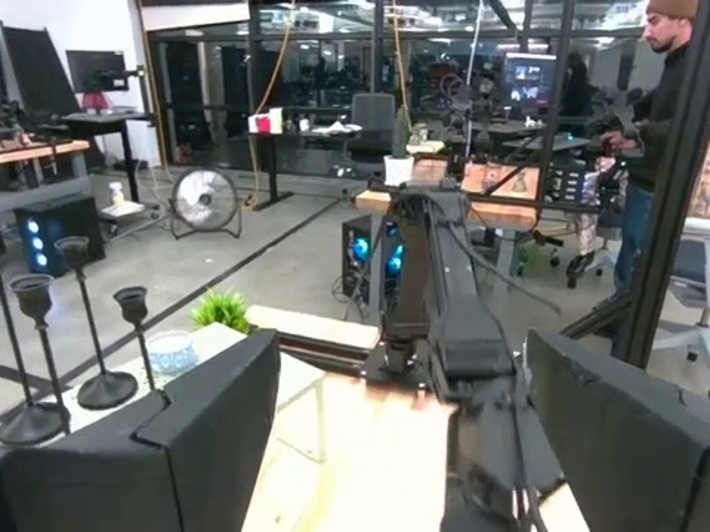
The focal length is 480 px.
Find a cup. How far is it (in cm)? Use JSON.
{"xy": [173, 359], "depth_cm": 65.2}
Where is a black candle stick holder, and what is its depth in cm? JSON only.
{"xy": [108, 390], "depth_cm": 59.1}
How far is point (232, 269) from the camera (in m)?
2.972
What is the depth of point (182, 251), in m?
3.210
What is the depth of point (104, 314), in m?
2.330
